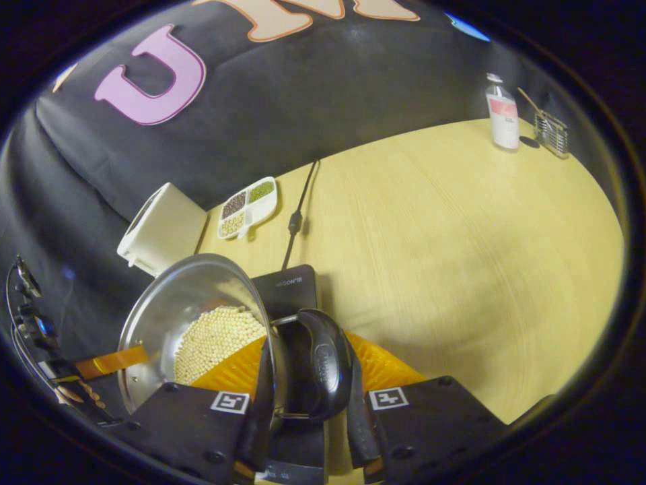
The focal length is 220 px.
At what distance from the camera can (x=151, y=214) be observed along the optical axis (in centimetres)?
35.1

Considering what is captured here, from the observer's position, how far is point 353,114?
0.379 meters

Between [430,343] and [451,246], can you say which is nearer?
[430,343]

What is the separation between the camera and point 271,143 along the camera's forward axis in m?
0.418

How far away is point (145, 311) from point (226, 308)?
0.134 meters

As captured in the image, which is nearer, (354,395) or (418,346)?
(354,395)

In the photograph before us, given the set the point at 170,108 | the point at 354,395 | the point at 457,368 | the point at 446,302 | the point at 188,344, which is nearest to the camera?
the point at 354,395

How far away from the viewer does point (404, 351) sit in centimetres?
18.7

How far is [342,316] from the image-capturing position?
0.243 meters

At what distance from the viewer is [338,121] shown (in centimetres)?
39.3

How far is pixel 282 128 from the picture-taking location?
0.392m

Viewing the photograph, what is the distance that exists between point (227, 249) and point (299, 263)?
0.189 m

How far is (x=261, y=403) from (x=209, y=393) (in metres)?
0.022

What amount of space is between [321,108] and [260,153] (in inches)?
7.04

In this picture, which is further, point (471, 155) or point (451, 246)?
point (471, 155)

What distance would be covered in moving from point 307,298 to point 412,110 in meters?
0.477

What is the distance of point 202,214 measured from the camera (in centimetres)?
51.3

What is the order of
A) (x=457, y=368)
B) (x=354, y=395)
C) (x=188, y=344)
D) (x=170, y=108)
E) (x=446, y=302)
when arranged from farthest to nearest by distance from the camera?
(x=170, y=108)
(x=188, y=344)
(x=446, y=302)
(x=457, y=368)
(x=354, y=395)

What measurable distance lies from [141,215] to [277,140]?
38.9 cm

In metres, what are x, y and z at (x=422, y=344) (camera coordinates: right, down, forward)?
(0.106, 0.117, 0.184)

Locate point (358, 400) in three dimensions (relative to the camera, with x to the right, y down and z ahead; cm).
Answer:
(1.7, 7.2, 6.5)

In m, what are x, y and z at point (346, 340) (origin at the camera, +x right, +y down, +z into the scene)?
(0.016, 0.069, 0.122)

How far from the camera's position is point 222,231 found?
435 millimetres
